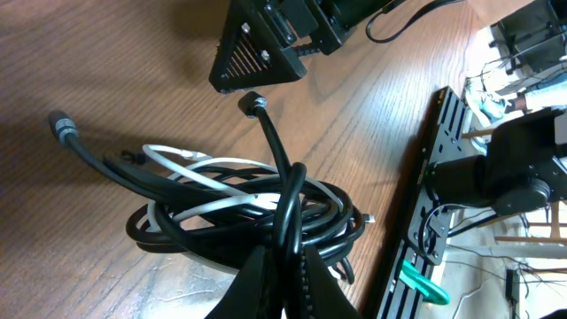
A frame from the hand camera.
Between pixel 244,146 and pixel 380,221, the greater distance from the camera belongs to pixel 380,221.
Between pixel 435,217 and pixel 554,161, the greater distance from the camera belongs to pixel 435,217.
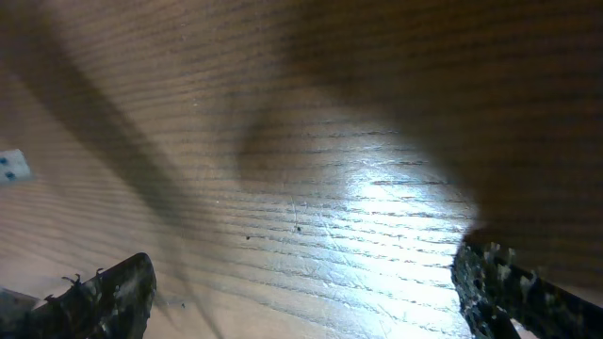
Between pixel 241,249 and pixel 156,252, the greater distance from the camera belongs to pixel 156,252.
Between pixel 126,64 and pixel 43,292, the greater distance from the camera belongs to pixel 43,292.
